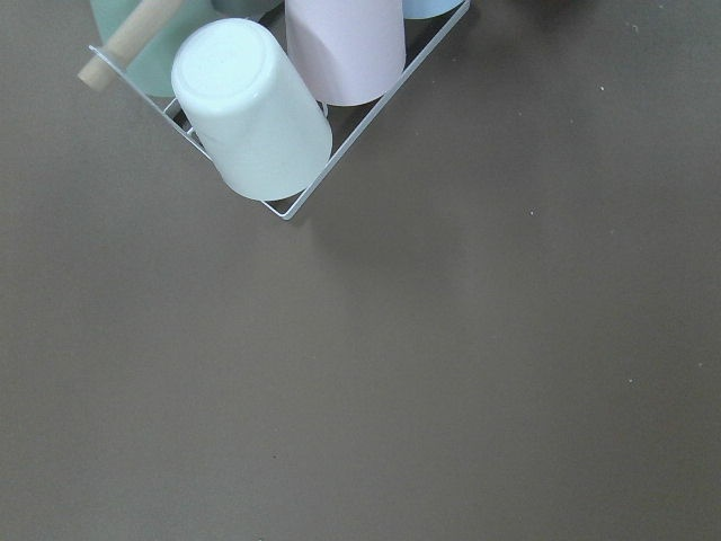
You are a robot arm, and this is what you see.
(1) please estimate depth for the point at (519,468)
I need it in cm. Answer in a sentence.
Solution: The point at (519,468) is at a depth of 38.1 centimeters.
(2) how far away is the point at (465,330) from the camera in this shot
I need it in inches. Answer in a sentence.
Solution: In camera coordinates, the point at (465,330) has a depth of 15.6 inches.
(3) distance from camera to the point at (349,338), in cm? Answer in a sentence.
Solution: The point at (349,338) has a depth from the camera of 40.3 centimeters.
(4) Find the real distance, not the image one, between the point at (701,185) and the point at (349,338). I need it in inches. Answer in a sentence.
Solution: The distance separating the point at (701,185) and the point at (349,338) is roughly 11.3 inches.
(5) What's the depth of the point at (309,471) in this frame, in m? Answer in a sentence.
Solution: Seen from the camera, the point at (309,471) lies at a depth of 0.396 meters.
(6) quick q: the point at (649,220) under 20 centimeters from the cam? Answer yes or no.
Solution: No
